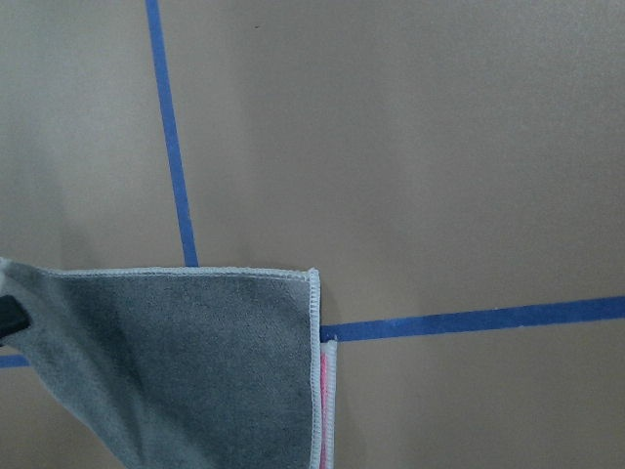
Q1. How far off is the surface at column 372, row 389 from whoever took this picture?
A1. 24.9 cm.

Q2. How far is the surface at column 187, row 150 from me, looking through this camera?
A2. 29.5 cm.

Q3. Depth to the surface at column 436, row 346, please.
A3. 23.6 cm.

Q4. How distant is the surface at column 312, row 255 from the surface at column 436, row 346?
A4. 8.3 cm.

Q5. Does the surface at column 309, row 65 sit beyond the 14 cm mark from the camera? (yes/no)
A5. Yes.

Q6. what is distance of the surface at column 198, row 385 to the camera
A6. 28.1 cm.

